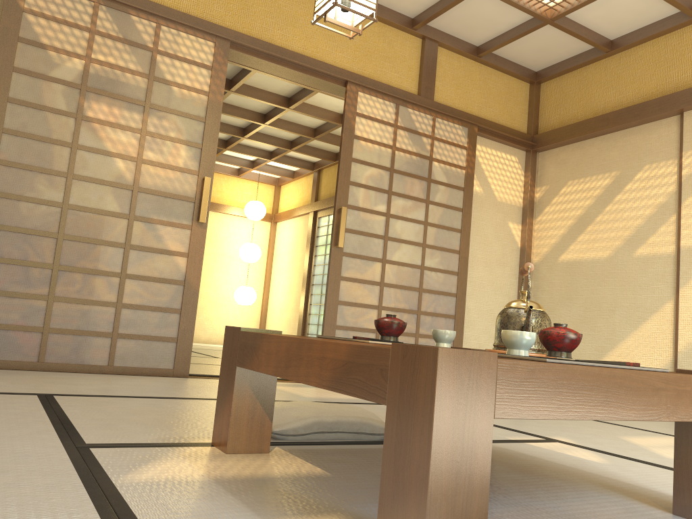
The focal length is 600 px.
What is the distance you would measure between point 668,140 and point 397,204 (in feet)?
6.87

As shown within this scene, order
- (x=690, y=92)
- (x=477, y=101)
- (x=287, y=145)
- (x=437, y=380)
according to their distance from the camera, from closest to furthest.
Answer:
(x=437, y=380) < (x=690, y=92) < (x=477, y=101) < (x=287, y=145)

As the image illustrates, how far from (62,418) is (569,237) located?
438 centimetres

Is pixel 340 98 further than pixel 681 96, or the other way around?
pixel 340 98

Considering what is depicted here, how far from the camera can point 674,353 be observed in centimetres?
423

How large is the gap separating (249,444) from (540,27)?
4.25 metres

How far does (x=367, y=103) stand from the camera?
182 inches

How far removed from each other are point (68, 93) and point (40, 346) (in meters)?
1.48

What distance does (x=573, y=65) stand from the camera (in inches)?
209

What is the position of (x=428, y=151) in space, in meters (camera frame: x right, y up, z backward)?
(0.68, 0.89, -4.91)

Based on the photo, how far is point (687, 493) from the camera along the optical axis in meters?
1.43

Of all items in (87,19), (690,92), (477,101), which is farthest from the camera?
(477,101)

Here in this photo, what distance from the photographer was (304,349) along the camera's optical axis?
1.34 meters

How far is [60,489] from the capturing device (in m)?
1.19

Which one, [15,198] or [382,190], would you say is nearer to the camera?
[15,198]

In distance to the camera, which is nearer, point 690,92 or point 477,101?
point 690,92

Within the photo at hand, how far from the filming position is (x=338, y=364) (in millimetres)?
1209

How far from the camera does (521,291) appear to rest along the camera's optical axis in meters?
1.92

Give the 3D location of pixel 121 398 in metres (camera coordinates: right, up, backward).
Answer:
(-0.96, -0.59, -2.56)

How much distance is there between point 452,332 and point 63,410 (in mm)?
1386

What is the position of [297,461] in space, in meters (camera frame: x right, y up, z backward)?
(-0.13, -0.56, -1.65)

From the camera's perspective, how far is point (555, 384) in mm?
1084

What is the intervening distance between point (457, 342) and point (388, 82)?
7.20 ft
